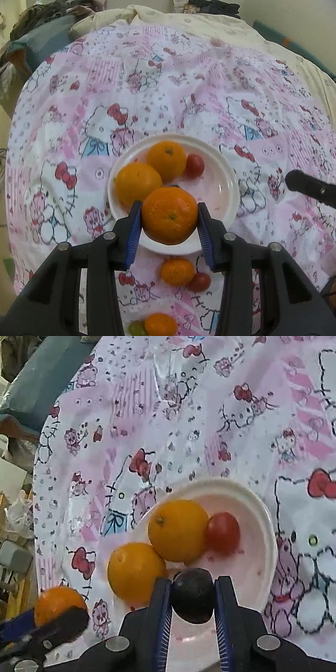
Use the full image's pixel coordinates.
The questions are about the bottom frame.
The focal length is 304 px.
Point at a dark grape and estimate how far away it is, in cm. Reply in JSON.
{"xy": [191, 594], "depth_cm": 11.4}
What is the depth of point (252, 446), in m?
0.306
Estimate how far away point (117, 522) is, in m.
0.389
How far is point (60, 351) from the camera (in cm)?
63.4
